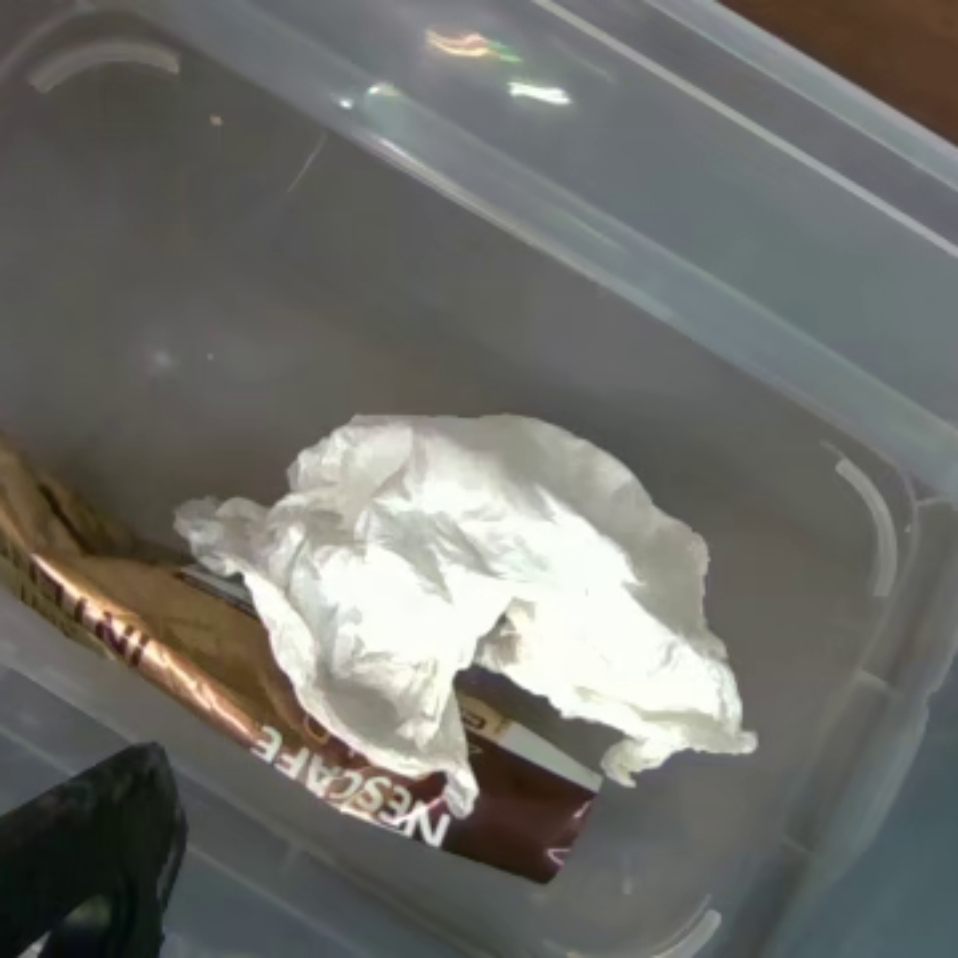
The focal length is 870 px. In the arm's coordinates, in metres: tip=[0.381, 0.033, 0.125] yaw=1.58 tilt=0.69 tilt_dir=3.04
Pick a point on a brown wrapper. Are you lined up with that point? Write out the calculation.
Brown wrapper: at (137, 602)
Going straight down, the gripper lands at: (561, 730)
Error right in the image ≈ -0.094 m
Error up in the image ≈ 0.028 m
Image right, in the arm's axes = (cos(yaw), sin(yaw)) = (cos(1.58), sin(1.58)) = (-0.009, 1.000)
Image up, in the arm's axes = (-sin(yaw), cos(yaw)) = (-1.000, -0.009)
Move = error right * image right + error up * image up = -0.094 * (-0.009, 1.000) + 0.028 * (-1.000, -0.009) = (-0.027, -0.094) m
New position = tip + move = (0.381, 0.033) + (-0.027, -0.094) = (0.354, -0.061) m
Distance to move = sqrt((-0.027)^2 + (-0.094)^2) = 0.098 m
Lined up (within 0.02 m)? 0.098 >= 0.02, so no
